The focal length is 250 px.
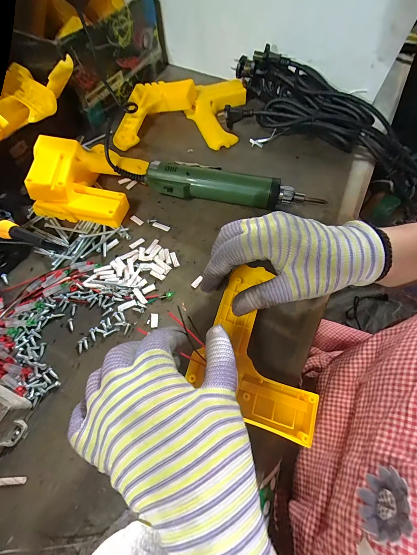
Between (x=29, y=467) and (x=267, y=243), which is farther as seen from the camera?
(x=29, y=467)

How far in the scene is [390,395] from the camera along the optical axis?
0.184 meters

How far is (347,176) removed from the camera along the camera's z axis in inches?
15.27

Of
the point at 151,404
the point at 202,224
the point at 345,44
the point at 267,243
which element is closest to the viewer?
the point at 151,404

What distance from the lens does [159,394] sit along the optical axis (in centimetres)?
13.8

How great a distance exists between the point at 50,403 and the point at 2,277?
0.555 ft

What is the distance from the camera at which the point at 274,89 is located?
469 millimetres

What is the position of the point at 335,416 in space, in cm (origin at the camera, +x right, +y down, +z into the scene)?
(11.8, 13.0, 23.6)

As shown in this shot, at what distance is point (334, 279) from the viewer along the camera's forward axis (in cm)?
20.7

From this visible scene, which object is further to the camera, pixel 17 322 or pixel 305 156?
pixel 305 156

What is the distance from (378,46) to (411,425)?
48.3 cm

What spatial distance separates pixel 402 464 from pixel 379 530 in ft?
0.118

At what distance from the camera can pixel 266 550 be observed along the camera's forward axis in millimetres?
131

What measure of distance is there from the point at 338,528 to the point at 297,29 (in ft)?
2.164

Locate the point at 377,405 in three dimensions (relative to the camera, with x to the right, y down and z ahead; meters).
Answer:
(0.126, 0.095, 0.189)

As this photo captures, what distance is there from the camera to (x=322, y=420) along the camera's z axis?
0.243 meters

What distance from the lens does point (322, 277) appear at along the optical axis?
20.6cm

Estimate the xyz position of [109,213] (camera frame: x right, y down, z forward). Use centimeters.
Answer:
(-12.5, -8.1, 32.0)

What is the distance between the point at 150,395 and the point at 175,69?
2.124ft

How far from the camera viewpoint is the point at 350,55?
1.596 feet

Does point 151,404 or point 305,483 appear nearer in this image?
point 151,404

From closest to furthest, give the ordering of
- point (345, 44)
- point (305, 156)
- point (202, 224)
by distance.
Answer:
point (202, 224)
point (305, 156)
point (345, 44)

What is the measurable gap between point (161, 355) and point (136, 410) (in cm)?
3.3
